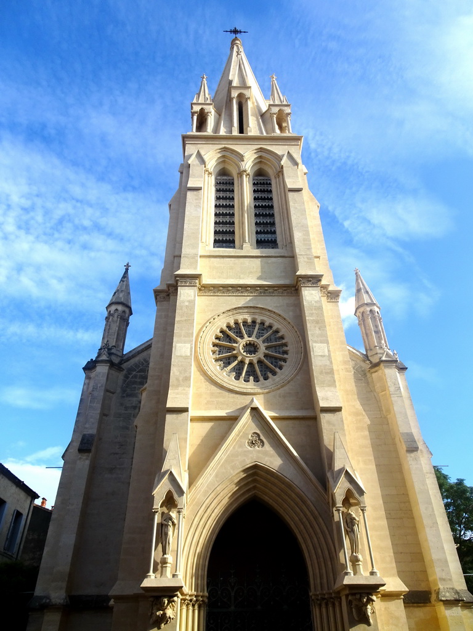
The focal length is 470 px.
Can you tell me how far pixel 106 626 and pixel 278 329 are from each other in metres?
10.1

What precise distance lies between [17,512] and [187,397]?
48.9 feet

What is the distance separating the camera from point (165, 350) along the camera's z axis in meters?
15.4

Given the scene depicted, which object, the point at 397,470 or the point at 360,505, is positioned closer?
the point at 360,505

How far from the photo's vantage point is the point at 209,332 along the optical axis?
1594cm

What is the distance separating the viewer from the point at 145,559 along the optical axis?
11.5m

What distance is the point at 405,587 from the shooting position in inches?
439

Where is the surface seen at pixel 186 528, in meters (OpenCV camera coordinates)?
(-1.22, 5.23, 11.55)

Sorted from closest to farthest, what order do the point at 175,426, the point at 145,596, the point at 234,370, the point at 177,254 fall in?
the point at 145,596 → the point at 175,426 → the point at 234,370 → the point at 177,254

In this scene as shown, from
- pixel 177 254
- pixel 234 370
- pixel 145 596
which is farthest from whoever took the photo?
pixel 177 254

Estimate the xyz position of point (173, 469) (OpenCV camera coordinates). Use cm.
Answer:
(-157, 383, 1169)

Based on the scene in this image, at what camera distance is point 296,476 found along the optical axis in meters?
12.4

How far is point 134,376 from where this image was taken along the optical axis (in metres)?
18.0

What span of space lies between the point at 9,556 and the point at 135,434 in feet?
37.3

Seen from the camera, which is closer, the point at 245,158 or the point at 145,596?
the point at 145,596

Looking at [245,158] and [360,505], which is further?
[245,158]

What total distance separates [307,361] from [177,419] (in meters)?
4.70

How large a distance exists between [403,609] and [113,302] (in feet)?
48.3

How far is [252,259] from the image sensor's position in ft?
59.8

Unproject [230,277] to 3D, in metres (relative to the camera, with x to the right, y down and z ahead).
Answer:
(-0.22, -1.42, 17.58)

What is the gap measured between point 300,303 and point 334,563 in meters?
8.39

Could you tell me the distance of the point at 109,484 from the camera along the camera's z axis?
50.9 ft

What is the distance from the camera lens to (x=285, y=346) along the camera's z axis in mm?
15812
